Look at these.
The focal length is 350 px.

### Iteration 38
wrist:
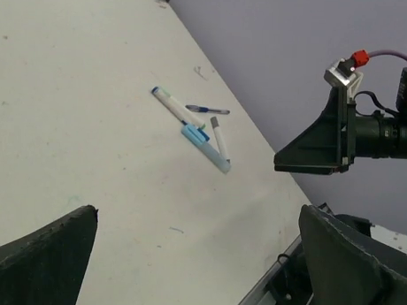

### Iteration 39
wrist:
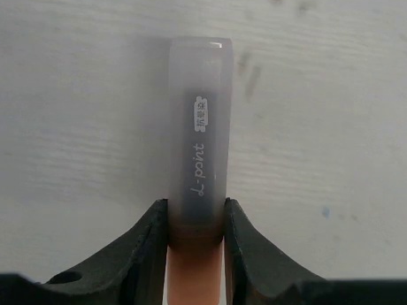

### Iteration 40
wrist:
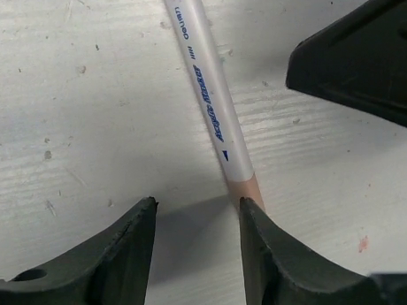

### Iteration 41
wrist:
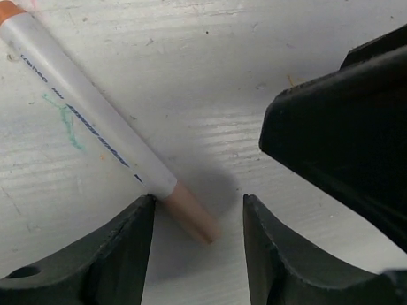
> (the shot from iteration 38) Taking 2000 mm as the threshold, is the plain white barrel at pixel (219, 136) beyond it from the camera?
no
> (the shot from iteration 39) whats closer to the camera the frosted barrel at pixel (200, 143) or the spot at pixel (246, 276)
Going with the spot at pixel (246, 276).
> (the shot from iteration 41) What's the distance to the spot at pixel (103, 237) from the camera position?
100 mm or so.
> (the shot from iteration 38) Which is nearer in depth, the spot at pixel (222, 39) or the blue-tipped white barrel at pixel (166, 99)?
The blue-tipped white barrel at pixel (166, 99) is nearer the lens.
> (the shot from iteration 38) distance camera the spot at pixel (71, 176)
It's about 434 mm away.
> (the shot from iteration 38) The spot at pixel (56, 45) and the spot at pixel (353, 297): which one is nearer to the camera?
That would be the spot at pixel (353, 297).
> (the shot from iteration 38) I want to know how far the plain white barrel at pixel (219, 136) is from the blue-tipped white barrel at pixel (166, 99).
Roughly 137 mm.
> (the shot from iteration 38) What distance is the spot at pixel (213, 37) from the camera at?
The depth is 959 mm.
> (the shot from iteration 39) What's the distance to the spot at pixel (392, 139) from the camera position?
About 176 mm from the camera.
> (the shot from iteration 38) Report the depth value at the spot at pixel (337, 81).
446 mm from the camera.
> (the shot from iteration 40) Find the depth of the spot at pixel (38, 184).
The depth is 141 mm.
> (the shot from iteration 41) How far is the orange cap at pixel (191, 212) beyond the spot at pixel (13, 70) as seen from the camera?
21 mm behind.
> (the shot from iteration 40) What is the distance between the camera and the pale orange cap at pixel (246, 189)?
Around 156 mm.
